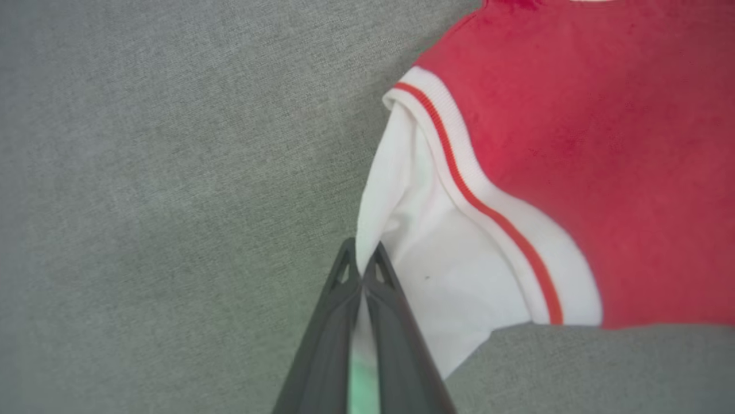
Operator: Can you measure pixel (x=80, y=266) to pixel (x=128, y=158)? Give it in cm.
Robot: I get 6.7 cm.
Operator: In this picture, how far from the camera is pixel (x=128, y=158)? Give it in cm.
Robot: 14.7 cm.
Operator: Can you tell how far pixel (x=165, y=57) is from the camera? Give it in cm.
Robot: Approximately 14.8 cm.
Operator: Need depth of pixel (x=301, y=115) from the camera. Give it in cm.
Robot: Around 14.1 cm.
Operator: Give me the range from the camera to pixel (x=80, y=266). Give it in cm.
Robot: Estimated at 14.9 cm.
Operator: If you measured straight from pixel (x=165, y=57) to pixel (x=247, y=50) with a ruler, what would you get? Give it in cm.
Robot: Around 4.7 cm, point to point.
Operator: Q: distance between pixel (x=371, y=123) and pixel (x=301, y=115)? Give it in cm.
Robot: ~3.6 cm
